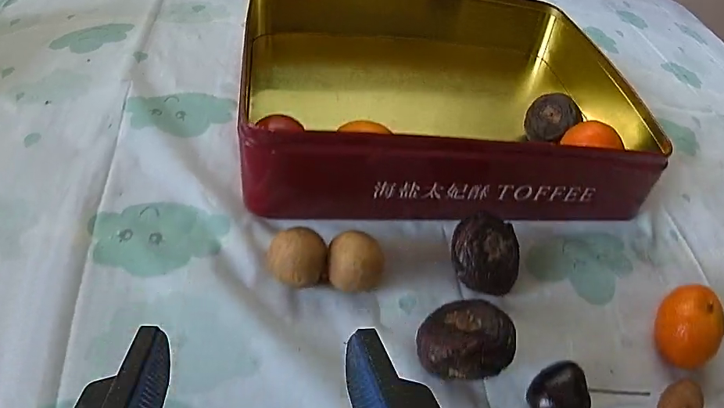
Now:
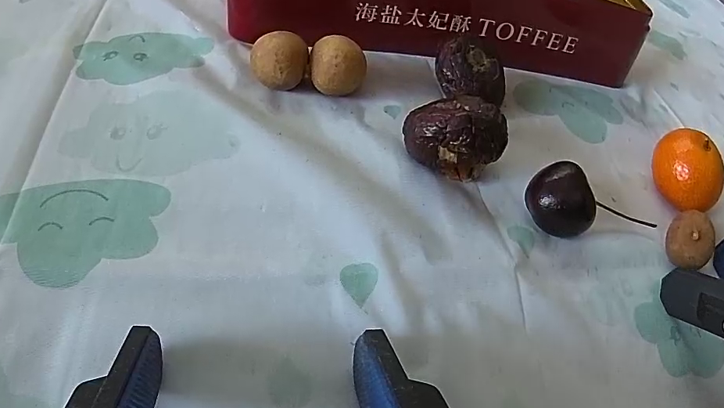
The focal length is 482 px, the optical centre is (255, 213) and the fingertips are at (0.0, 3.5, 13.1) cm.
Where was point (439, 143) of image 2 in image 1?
[450, 366]
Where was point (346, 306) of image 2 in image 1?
out of view
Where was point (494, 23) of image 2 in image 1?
[512, 188]
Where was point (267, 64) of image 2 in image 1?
[285, 271]
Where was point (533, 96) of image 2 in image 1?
[546, 260]
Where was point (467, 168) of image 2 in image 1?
[475, 376]
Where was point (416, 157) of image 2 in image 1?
[427, 367]
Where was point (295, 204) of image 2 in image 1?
out of view
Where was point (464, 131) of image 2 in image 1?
[474, 359]
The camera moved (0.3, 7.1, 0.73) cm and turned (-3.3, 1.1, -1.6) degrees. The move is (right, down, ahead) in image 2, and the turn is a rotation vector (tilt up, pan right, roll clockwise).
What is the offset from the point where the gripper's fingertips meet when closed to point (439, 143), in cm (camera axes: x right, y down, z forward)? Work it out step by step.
Match in image 1: (450, 366)
Lens distortion: too large to triangulate
Depth by eye ≈ 15.2 cm
Right of the camera ≈ 6.2 cm
Down from the camera ≈ -2.3 cm
From the fingertips = (right, down, depth) − fingertips = (6.2, -2.3, 15.2) − (0.0, 3.5, 13.1) = (6.2, -5.8, 2.1) cm
Between the fingers? no
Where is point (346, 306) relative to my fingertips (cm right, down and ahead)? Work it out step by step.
Match in image 1: out of view, so can't triangulate
Depth by eye ≈ 13.5 cm
Right of the camera = (x − centre x) × depth ÷ focal length = (346 − 255) × 13.5 ÷ 482 = 2.5 cm
Down from the camera = (y − centre y) × depth ÷ focal length = (306 − 213) × 13.5 ÷ 482 = 2.6 cm
From the fingertips = (right, down, depth) − fingertips = (2.5, 2.6, 13.5) − (0.0, 3.5, 13.1) = (2.5, -0.9, 0.4) cm
Between the fingers? maybe
